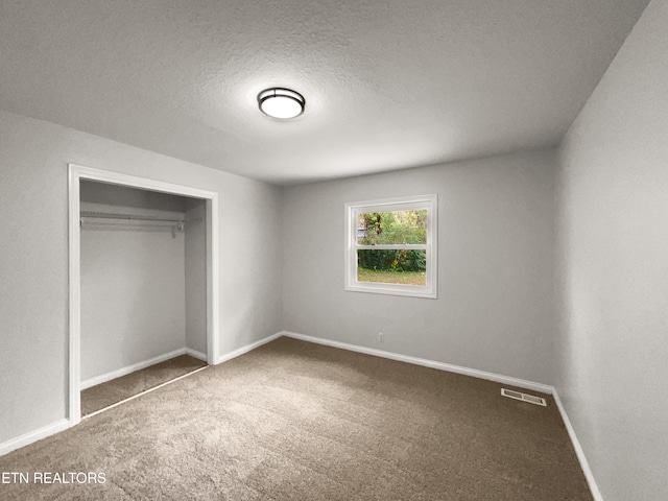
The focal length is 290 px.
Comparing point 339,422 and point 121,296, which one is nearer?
point 339,422

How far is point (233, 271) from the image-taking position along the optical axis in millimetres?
3848

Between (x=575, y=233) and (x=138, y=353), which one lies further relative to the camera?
(x=138, y=353)

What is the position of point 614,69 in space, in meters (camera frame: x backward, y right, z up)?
(-1.47, 1.43, 0.92)

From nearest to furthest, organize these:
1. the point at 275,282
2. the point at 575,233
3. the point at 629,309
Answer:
1. the point at 629,309
2. the point at 575,233
3. the point at 275,282

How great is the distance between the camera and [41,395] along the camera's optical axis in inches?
87.0

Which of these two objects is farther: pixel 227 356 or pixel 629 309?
pixel 227 356

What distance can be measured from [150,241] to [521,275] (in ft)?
14.2

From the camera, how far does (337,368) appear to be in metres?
3.48

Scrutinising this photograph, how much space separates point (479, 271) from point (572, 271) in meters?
1.00

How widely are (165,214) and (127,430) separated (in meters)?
2.47

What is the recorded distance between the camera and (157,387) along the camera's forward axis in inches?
119

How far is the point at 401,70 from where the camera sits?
158cm

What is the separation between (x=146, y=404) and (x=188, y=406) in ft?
1.31

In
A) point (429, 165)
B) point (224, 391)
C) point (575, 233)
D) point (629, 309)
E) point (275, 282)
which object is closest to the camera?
point (629, 309)

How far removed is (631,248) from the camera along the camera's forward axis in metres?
1.30

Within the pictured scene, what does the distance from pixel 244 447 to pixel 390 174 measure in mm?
3232

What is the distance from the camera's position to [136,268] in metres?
3.51

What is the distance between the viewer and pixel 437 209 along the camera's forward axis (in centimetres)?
344

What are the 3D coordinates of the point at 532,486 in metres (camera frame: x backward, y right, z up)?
(-1.75, 1.20, -1.43)

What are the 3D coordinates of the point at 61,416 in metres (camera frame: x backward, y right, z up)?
(-2.31, -2.18, -1.33)

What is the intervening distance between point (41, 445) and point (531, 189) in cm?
469

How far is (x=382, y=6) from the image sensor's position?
1.15 meters
